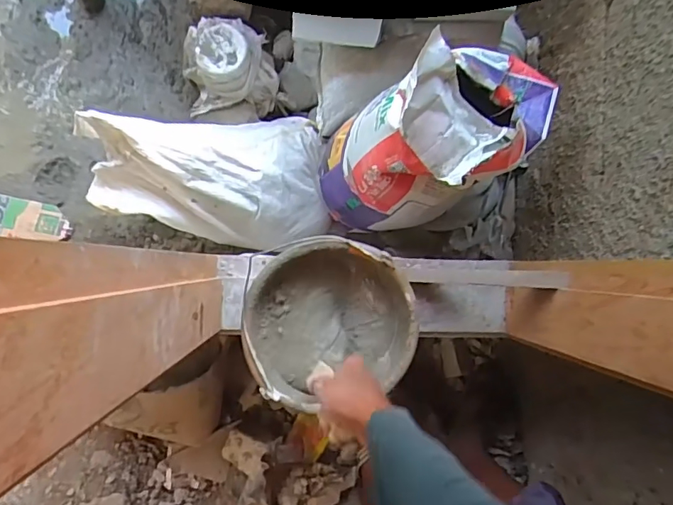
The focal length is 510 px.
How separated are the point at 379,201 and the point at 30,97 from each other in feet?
3.15

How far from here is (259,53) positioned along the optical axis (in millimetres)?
1219

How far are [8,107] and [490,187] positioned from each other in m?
1.23

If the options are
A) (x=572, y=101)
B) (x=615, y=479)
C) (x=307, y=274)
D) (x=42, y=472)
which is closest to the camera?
(x=307, y=274)

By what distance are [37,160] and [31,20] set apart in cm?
37.8

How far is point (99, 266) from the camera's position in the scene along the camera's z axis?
0.38m

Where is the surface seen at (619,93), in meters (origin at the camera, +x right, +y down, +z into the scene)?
(0.493, -0.277, 0.896)

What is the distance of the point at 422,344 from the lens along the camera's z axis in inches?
52.48

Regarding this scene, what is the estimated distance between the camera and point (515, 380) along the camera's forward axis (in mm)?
1203

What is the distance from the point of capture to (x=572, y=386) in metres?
1.00

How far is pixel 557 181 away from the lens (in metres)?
1.10

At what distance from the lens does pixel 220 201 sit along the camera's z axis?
41.41 inches

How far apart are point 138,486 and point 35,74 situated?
1048 millimetres

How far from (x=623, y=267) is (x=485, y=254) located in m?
0.69

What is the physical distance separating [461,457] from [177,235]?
83.9cm

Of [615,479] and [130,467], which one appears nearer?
[615,479]

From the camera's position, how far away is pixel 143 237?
1283 mm

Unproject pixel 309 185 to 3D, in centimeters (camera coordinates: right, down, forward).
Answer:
(-5.9, -15.0, 114.8)

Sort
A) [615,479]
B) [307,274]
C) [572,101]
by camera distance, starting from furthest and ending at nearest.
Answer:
[572,101]
[615,479]
[307,274]

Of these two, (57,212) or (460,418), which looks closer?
(460,418)

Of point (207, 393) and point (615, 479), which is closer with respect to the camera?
point (615, 479)

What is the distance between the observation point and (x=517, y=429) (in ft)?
3.93

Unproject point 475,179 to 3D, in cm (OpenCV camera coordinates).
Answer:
(23.3, -12.3, 86.0)
